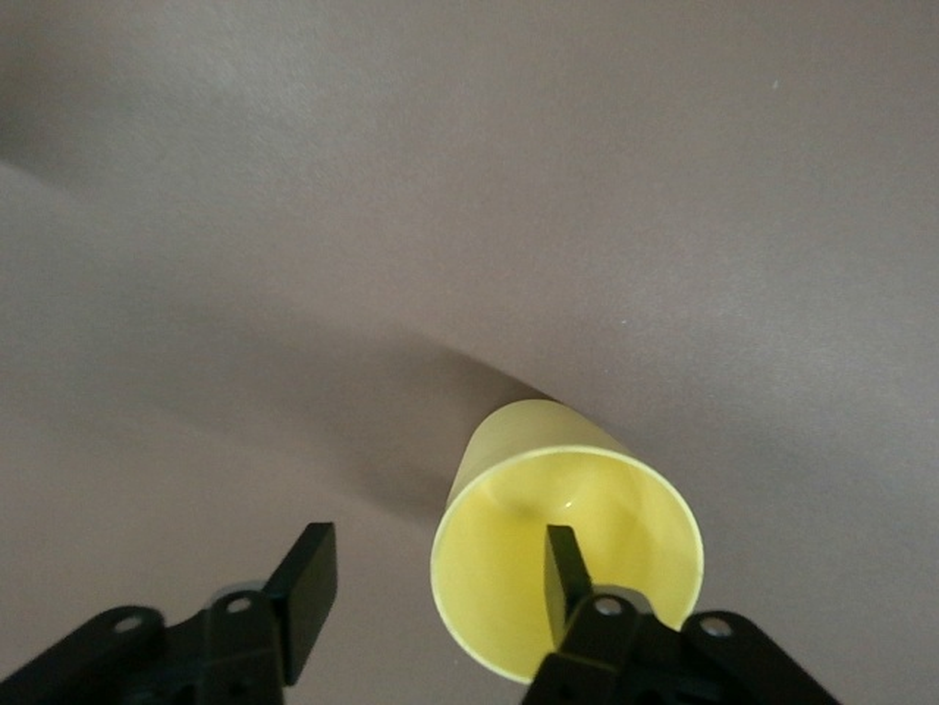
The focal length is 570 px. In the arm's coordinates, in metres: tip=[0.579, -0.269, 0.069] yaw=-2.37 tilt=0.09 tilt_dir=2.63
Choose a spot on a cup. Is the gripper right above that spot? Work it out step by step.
Cup: pixel (487, 528)
Where the gripper would land: (438, 574)
Error right in the image: about 0.016 m
Error up in the image: about -0.012 m, ignoring height (the point only appears above the landing spot because of the viewpoint)
Image right, in the arm's axes = (cos(yaw), sin(yaw)) = (cos(-2.37), sin(-2.37)) = (-0.717, -0.697)
Image up, in the arm's axes = (-sin(yaw), cos(yaw)) = (0.697, -0.717)
Move = error right * image right + error up * image up = 0.016 * (-0.717, -0.697) + (-0.012) * (0.697, -0.717) = (-0.020, -0.003) m
Target = tip + move = (0.579, -0.269) + (-0.020, -0.003) = (0.559, -0.272) m
Distance to move = sqrt((-0.020)^2 + (-0.003)^2) = 0.02022 m
Lined up (within 0.02 m)? 0.02022 >= 0.02, so no
